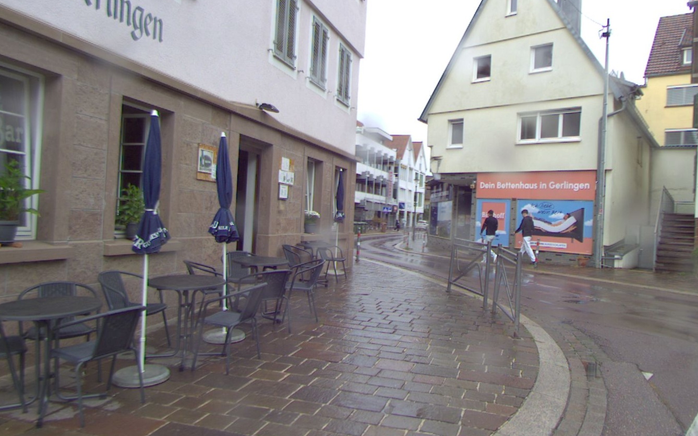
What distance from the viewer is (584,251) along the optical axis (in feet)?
57.0

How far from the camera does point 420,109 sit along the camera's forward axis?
22117mm

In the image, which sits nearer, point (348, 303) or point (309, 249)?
point (309, 249)

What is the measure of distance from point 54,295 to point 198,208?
2467mm

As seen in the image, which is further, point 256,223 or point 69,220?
point 256,223

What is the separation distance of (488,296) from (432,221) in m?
19.1

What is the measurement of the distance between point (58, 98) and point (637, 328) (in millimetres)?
20733

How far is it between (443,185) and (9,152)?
73.2 feet

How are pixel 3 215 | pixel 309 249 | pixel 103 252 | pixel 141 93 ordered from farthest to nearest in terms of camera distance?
1. pixel 309 249
2. pixel 141 93
3. pixel 103 252
4. pixel 3 215

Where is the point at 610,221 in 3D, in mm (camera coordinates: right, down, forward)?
(9373, 117, 17765)

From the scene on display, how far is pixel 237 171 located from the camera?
9.12 metres

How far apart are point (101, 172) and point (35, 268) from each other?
112 cm

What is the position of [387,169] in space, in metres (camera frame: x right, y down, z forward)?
(5.99, -6.96, 76.76)

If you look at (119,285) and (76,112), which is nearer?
(76,112)

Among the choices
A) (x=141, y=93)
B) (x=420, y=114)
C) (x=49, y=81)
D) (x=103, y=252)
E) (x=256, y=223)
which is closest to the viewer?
(x=49, y=81)

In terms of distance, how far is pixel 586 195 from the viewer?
57.0ft

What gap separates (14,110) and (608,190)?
17004 mm

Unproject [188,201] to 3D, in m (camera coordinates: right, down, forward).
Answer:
(-2.01, -0.21, 6.62)

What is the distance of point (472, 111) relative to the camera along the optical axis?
20.5 m

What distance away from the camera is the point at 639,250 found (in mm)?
19697

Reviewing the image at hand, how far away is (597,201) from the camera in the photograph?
16.5m

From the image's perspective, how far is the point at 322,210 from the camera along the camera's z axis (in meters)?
11.1

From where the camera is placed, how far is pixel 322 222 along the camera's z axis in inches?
438
